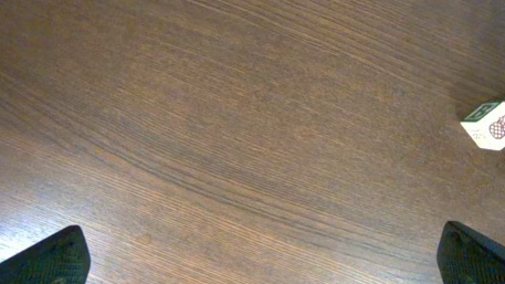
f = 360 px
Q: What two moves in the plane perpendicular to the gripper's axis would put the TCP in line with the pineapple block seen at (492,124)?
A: right 189 millimeters / down 64 millimeters
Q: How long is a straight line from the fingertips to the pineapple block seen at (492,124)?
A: 279 millimeters
